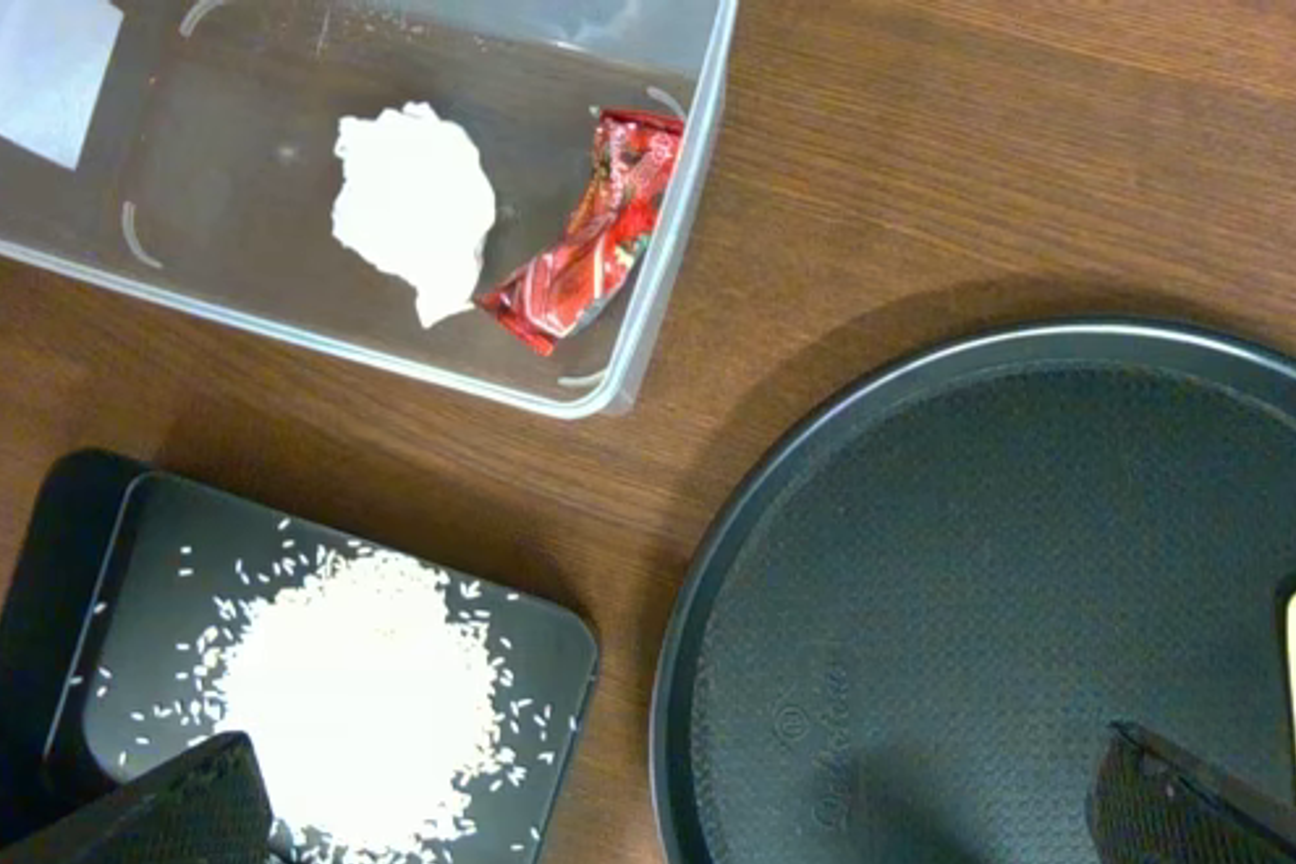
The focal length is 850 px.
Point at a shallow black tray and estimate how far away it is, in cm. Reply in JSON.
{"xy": [72, 566], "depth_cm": 40.7}
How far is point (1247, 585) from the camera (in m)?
0.36
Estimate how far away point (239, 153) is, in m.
0.43
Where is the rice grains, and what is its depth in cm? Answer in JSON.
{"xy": [357, 695], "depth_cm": 40.1}
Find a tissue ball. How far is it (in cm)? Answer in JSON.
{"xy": [414, 202], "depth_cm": 38.8}
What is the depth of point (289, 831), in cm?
40.1
